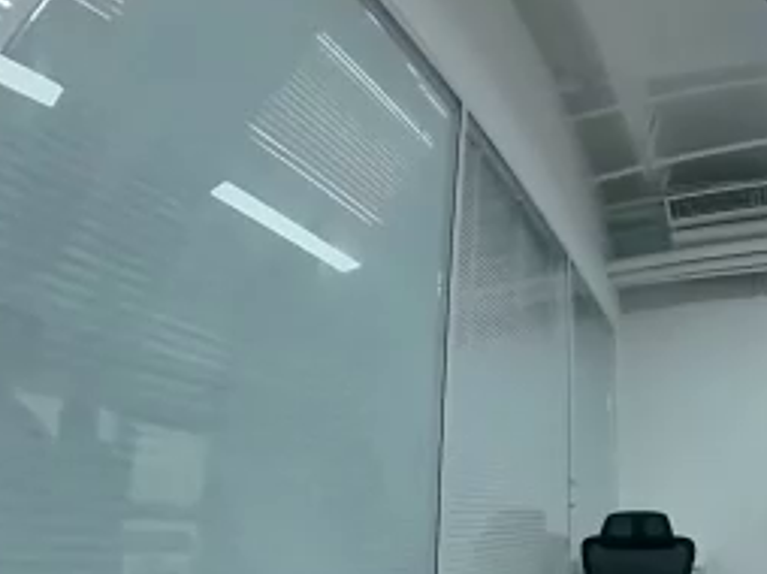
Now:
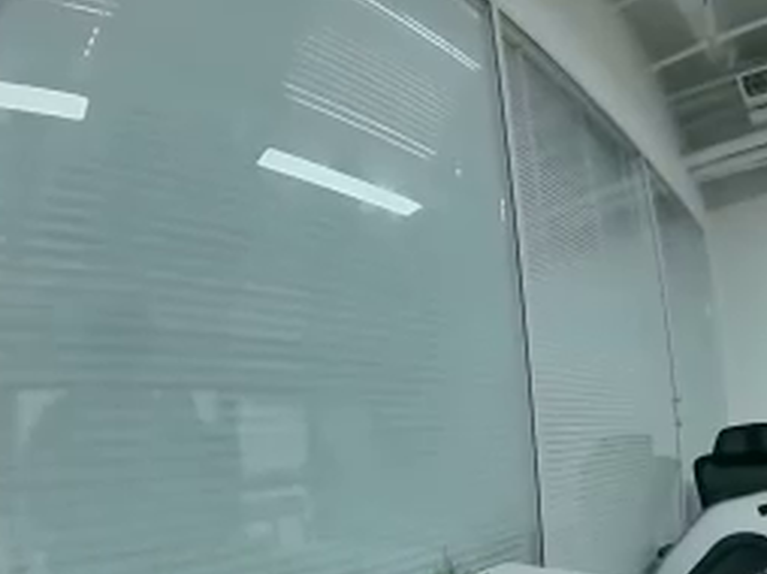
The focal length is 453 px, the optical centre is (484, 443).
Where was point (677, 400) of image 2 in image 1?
[572, 483]
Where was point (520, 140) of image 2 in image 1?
[464, 230]
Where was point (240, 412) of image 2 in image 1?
[176, 442]
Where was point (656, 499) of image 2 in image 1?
[543, 573]
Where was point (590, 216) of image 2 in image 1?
[513, 303]
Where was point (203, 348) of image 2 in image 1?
[154, 377]
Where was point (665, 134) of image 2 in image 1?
[594, 241]
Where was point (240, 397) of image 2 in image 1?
[174, 425]
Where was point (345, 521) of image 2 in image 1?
[256, 558]
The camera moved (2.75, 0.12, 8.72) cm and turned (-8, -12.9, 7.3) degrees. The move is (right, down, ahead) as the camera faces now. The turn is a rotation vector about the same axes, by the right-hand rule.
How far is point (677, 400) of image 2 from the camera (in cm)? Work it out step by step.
Same point in image 1: (572, 483)
Lens distortion: too large to triangulate
Depth ≈ 188.1 cm
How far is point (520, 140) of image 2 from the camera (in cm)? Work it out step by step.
Same point in image 1: (464, 230)
Lens distortion: too large to triangulate
Depth ≈ 110.4 cm
